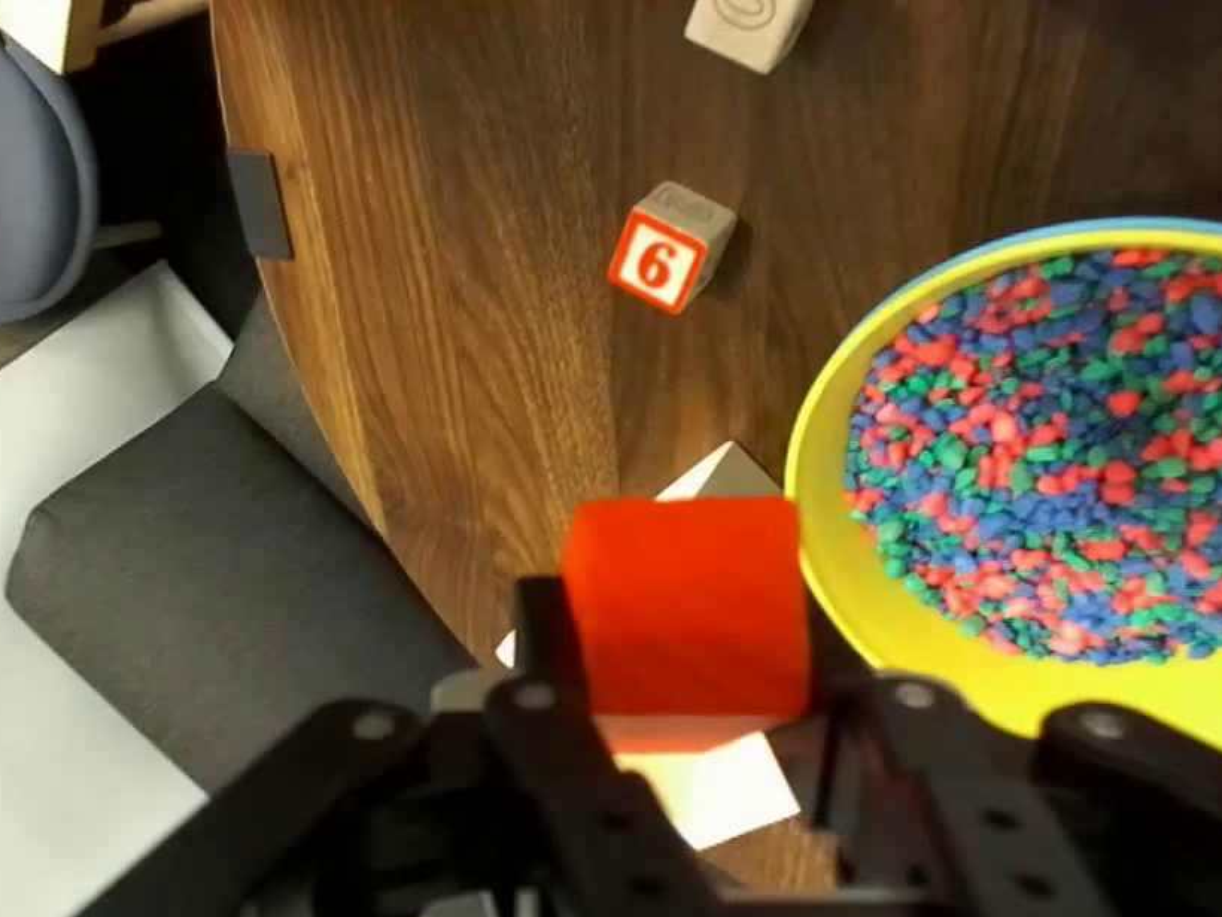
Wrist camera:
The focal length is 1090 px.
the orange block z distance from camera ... 151 millimetres.
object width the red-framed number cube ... 33 millimetres.
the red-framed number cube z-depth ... 373 millimetres.
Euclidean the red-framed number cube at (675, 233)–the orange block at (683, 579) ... 252 millimetres.
